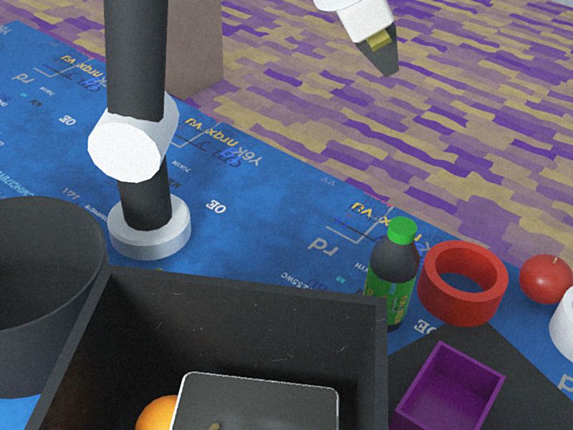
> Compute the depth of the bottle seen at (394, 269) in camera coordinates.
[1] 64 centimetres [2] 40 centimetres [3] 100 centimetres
1
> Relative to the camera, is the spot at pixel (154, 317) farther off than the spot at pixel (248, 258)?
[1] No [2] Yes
1
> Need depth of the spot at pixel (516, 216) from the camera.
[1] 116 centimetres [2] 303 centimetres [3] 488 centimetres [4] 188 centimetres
4
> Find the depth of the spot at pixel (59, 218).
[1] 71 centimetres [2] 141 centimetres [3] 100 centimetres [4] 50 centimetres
1
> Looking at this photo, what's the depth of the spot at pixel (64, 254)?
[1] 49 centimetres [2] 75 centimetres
2
